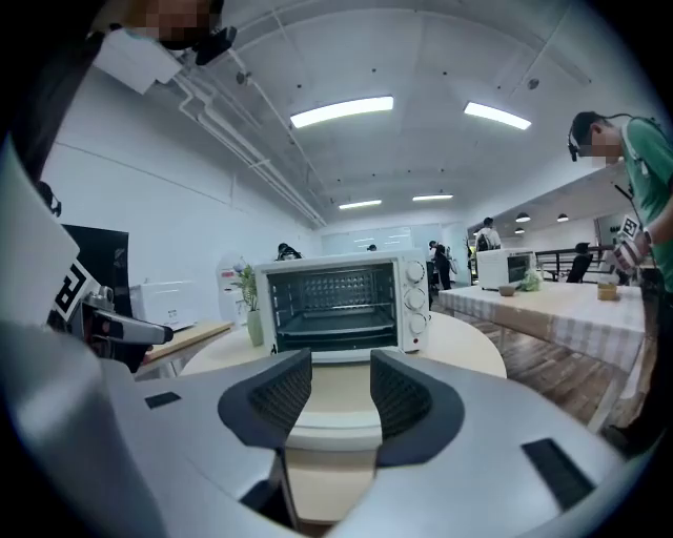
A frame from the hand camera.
Roughly how far is the point at [401, 157] from the point at [337, 135] in the actual scene in feet? Number only. 6.4
checking depth order, the point at [353, 154] or the point at [325, 203] nearer the camera? point at [353, 154]
Determine whether the point at [433, 216] is located at a distance greater than 30 feet from the camera. no
Can you tell how far the point at [268, 203] is from the camera in feet? Number only. 10.8
So how far is the point at [433, 216] from the point at [325, 203] in feet? Number only. 12.9
depth of the point at [401, 157]
Measure in feet. Number only. 12.1
